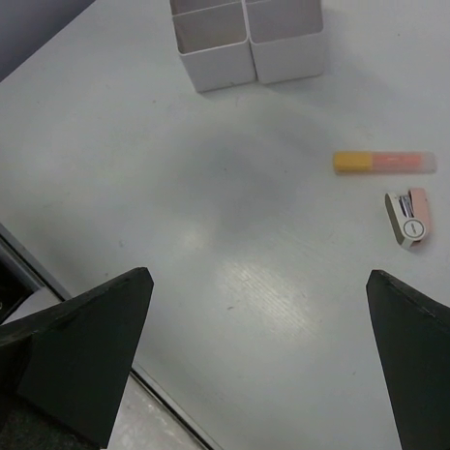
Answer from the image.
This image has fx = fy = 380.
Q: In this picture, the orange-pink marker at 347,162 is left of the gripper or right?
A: Right
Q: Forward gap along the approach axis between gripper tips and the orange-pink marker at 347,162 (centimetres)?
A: Around 26.9cm
